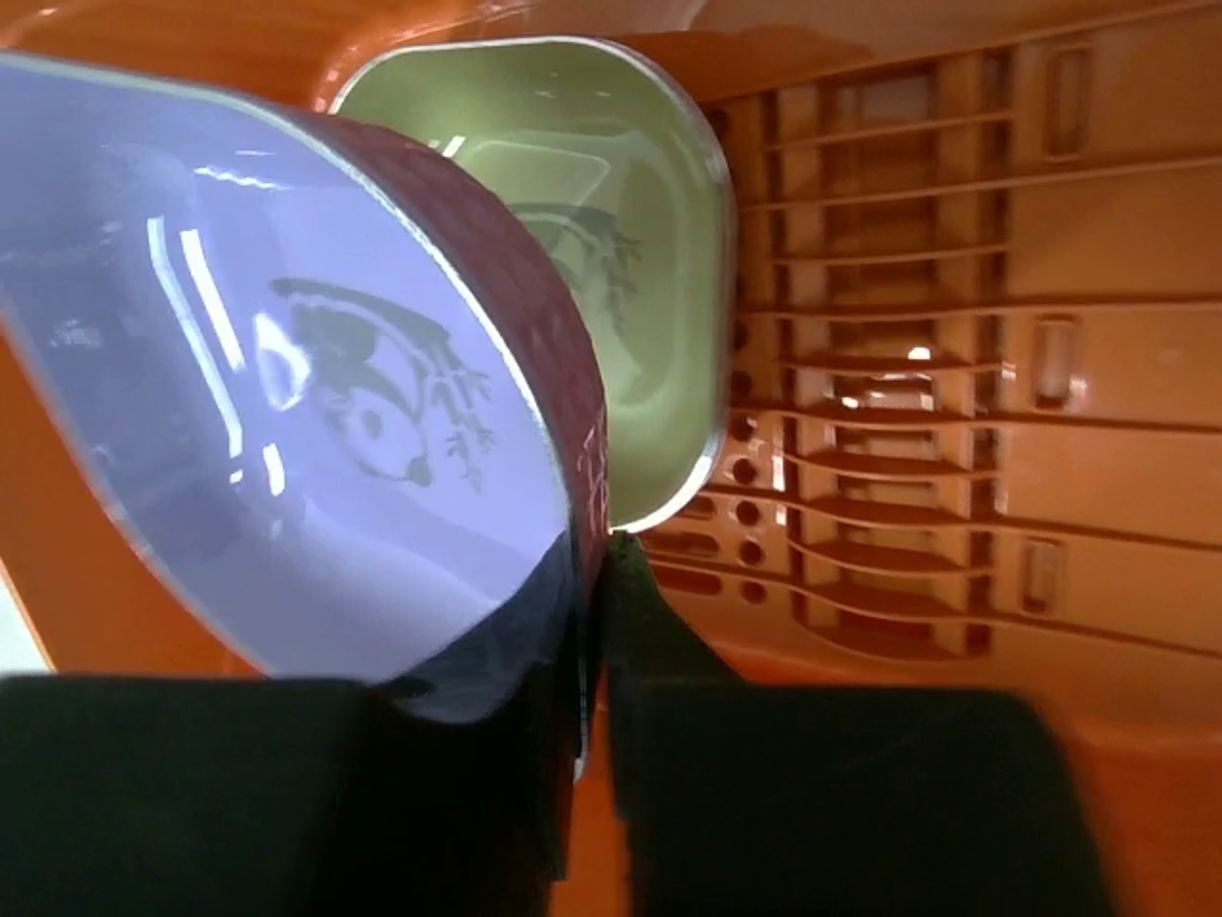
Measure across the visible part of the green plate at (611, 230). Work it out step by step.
True size ≈ 14.4 cm
Edges: (467, 40), (727, 422)
Size in the image = √((727 − 467)² + (422 − 40)²) = 462 px
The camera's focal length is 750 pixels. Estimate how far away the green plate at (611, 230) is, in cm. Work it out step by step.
Distance from the camera = focal length × true size / size in the image = 750 × 14.4 / 462 = 23.4 cm
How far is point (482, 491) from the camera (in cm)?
16.9
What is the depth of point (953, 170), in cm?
18.9
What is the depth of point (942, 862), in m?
0.03
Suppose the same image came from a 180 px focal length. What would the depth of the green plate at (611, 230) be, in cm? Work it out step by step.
Distance from the camera = focal length × true size / size in the image = 180 × 14.4 / 462 = 5.6 cm
